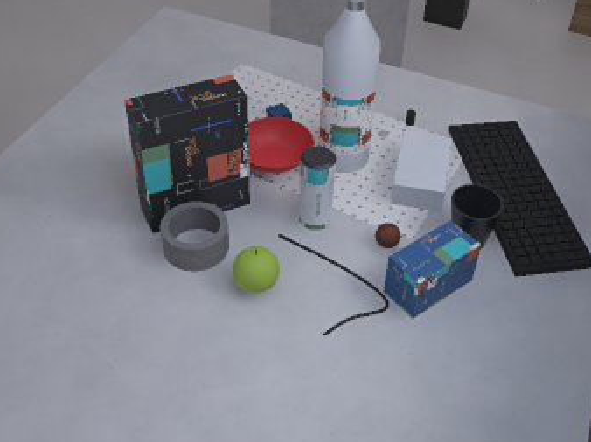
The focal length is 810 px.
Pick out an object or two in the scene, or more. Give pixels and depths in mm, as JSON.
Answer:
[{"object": "box", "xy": [431, 268], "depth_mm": 1121}, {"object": "bottle", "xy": [348, 86], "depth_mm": 1246}, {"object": "keyboard", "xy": [527, 198], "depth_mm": 1315}]

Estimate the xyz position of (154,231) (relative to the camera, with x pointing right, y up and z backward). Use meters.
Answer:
(-0.216, -0.016, -1.264)

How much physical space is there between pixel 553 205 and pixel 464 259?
0.254 meters

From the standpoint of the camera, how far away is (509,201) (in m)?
1.309

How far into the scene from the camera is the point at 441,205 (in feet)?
4.262

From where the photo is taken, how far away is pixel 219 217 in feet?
4.023

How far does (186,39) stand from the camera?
1655mm

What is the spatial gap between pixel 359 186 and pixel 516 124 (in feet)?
1.109

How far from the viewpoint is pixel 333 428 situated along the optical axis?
3.386 feet

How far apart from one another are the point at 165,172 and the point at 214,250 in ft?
0.443

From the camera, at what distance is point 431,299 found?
3.792 feet

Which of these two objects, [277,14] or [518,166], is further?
[277,14]

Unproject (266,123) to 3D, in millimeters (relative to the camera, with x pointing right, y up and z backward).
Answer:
(-50, 171, -1413)

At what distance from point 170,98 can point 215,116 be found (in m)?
0.068

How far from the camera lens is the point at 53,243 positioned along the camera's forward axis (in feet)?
4.094

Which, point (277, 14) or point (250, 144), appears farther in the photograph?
point (277, 14)

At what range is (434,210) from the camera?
4.299ft
